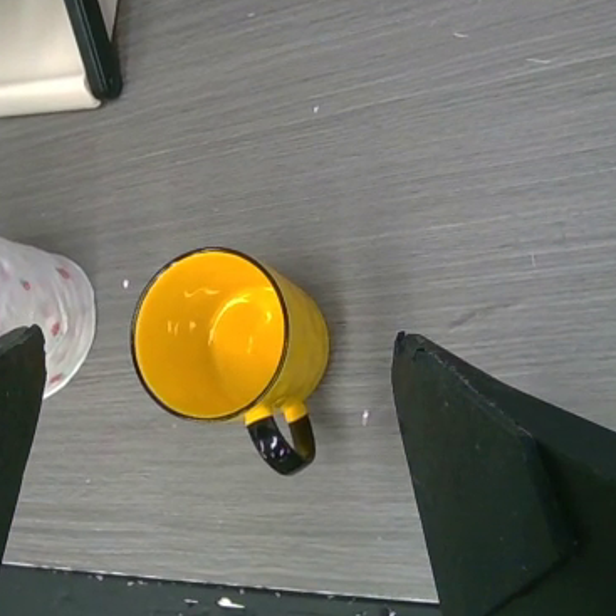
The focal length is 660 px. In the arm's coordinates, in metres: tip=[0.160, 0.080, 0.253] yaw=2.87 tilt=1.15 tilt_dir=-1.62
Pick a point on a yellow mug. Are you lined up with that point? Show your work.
Yellow mug: at (229, 339)
Spot straight below the gripper: (412, 393)
Error right in the image ≈ -0.106 m
Error up in the image ≈ 0.033 m
Image right, in the arm's axes = (cos(yaw), sin(yaw)) = (cos(2.87), sin(2.87)) = (-0.963, 0.268)
Image up, in the arm's axes = (-sin(yaw), cos(yaw)) = (-0.268, -0.963)
Move = error right · image right + error up · image up = -0.106 · (-0.963, 0.268) + 0.033 · (-0.268, -0.963) = (0.093, -0.060) m
Target = tip + move = (0.160, 0.080) + (0.093, -0.060) = (0.253, 0.020) m
Distance to move = √(0.093² + (-0.060)²) = 0.111 m
Lined up (within 0.02 m)? 0.111 ≥ 0.02, so no
